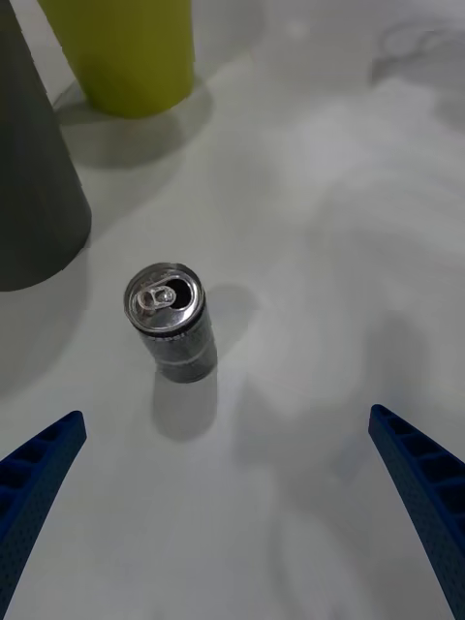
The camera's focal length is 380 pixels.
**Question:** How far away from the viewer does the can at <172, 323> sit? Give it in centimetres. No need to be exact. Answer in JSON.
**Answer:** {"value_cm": 24}

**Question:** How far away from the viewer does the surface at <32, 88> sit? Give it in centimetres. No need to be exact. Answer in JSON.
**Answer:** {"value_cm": 29}

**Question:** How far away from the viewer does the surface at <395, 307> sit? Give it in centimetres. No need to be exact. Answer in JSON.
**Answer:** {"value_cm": 35}

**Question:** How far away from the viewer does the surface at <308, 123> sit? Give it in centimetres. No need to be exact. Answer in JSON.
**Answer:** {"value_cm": 48}

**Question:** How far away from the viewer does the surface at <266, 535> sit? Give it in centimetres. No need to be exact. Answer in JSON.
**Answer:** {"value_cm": 27}

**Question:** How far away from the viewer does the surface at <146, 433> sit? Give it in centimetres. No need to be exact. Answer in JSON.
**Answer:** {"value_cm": 31}

